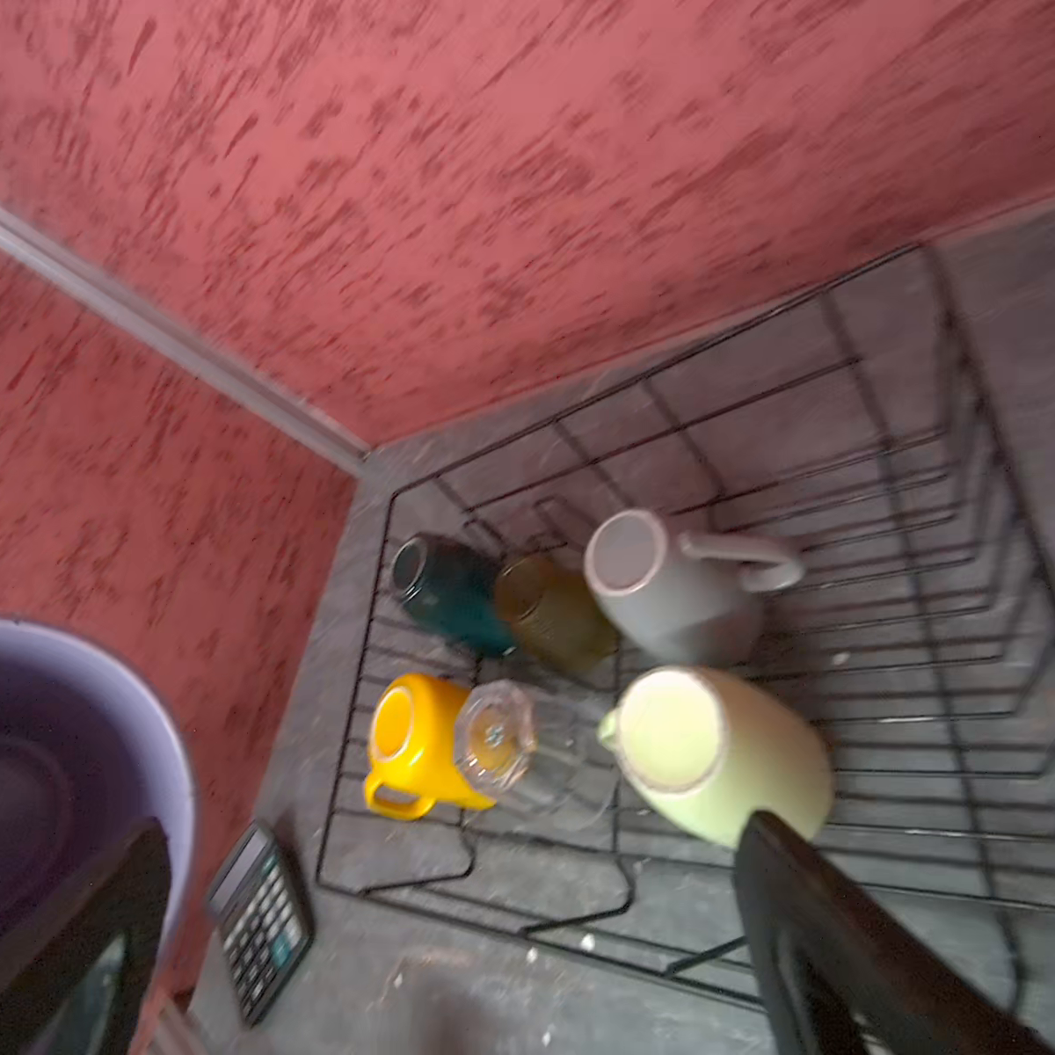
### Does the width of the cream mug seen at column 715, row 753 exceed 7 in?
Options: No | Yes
No

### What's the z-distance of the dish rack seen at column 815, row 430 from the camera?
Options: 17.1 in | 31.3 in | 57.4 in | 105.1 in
17.1 in

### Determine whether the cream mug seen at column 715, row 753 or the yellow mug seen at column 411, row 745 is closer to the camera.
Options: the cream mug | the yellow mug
the cream mug

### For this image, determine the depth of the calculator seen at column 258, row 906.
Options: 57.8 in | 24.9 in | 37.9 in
24.9 in

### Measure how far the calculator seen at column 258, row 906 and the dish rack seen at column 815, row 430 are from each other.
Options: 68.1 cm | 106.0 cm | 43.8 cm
68.1 cm

